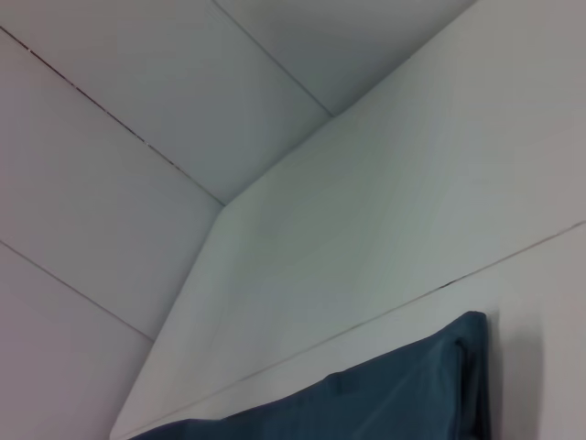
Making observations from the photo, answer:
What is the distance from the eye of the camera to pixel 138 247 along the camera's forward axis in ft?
3.559

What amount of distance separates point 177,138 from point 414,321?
77.5cm

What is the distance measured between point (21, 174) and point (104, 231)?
0.561ft

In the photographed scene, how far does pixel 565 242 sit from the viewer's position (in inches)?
15.65

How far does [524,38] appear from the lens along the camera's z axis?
645 mm

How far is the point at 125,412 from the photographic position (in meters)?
0.926

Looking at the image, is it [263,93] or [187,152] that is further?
[187,152]

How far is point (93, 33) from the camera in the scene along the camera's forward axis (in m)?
0.987

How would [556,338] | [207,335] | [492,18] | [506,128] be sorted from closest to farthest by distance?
[556,338], [506,128], [492,18], [207,335]

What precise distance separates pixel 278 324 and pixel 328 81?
470 mm

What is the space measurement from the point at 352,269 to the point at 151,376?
0.485 metres

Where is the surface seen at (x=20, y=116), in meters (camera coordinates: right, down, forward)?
(-0.496, -0.189, 1.001)

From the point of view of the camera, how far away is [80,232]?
3.331ft

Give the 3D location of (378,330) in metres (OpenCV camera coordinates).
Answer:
(0.073, 0.098, 0.507)

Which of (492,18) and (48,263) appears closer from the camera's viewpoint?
(492,18)

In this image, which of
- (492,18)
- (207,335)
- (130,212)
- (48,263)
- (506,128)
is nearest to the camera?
(506,128)

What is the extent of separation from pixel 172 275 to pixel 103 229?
0.162m

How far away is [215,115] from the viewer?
1065 mm

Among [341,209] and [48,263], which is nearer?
[341,209]

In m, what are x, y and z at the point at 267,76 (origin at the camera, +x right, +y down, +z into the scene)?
(-0.054, -0.257, 0.980)

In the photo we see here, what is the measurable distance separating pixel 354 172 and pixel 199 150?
453mm

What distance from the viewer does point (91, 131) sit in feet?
3.561

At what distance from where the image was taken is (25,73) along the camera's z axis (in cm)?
102.8
